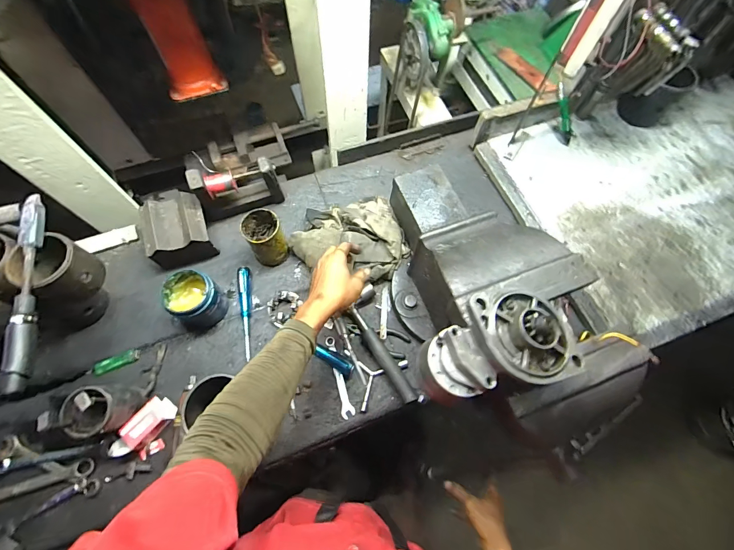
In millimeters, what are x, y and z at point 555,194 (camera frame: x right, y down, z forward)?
(459, -196, 825)

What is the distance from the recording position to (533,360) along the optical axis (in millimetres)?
356

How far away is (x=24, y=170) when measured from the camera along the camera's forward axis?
69.5cm

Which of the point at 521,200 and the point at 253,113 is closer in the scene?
the point at 521,200

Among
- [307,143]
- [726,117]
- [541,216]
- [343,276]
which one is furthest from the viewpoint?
[307,143]

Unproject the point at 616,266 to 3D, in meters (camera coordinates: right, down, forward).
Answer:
(0.549, -0.018, 0.747)

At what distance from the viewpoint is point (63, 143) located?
0.69m

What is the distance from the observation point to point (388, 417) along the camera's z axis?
1.49 m

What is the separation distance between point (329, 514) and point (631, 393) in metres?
0.46

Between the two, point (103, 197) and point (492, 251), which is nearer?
point (492, 251)

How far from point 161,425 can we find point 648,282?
1.02 metres

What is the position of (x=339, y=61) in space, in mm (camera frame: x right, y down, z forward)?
(-59, -468, 743)

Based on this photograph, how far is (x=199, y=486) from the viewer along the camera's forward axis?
295 millimetres

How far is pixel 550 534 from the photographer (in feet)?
4.12

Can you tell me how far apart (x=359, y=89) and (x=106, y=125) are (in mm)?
786

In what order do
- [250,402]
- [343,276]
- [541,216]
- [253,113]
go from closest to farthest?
1. [250,402]
2. [343,276]
3. [541,216]
4. [253,113]

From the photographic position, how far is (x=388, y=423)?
1.47m

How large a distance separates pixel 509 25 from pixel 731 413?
6.023ft

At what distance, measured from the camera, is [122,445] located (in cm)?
59.8

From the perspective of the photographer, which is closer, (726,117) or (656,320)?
(656,320)

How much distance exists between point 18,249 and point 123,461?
39.2 cm

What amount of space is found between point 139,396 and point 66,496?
0.20 meters

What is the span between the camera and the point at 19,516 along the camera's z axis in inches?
22.58
